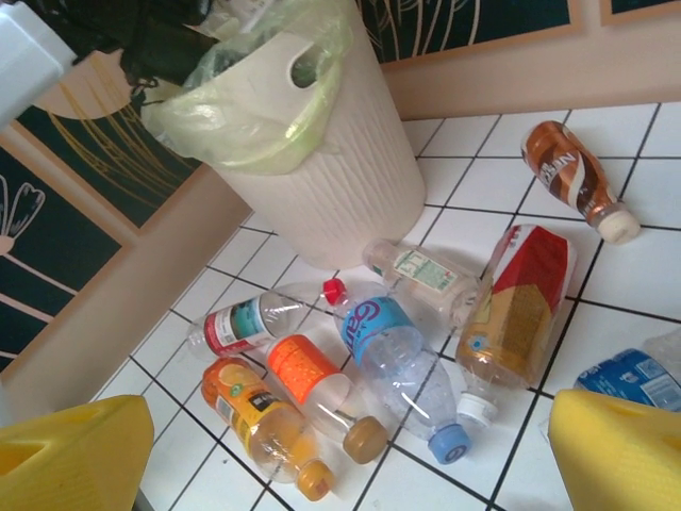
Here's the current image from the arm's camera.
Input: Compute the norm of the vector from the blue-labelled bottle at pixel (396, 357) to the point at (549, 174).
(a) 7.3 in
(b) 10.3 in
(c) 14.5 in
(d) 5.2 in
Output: b
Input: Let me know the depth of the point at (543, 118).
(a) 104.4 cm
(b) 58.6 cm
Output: b
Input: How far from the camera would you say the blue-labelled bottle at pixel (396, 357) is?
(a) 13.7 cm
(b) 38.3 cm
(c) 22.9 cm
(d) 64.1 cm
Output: b
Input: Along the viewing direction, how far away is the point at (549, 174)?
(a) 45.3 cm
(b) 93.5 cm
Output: a
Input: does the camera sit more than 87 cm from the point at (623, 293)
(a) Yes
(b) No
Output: b
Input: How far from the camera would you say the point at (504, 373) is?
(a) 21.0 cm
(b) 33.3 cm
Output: b
